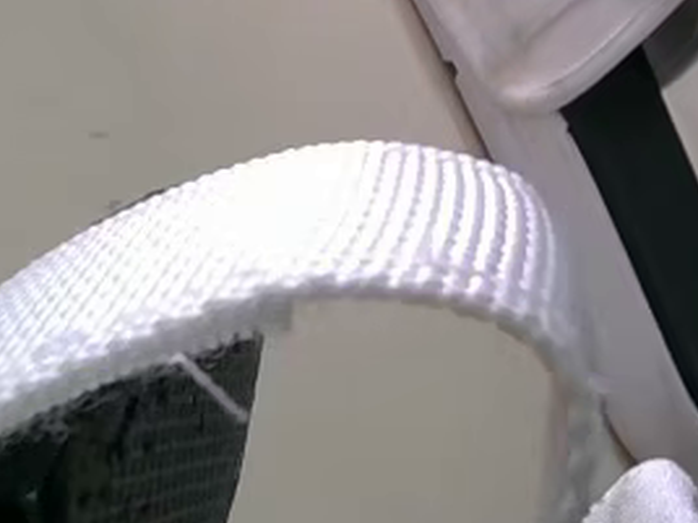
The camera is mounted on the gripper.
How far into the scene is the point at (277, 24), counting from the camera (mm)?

I'd estimate 219 millimeters.

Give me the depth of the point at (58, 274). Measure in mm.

The point at (58, 274) sits about 71 millimeters away.

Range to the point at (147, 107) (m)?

Maybe 0.182 meters.

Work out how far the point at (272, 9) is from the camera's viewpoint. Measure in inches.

Looks like 8.6 inches.

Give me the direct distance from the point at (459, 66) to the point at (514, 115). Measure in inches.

About 0.8 inches, straight-line.

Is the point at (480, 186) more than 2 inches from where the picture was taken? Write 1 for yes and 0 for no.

1

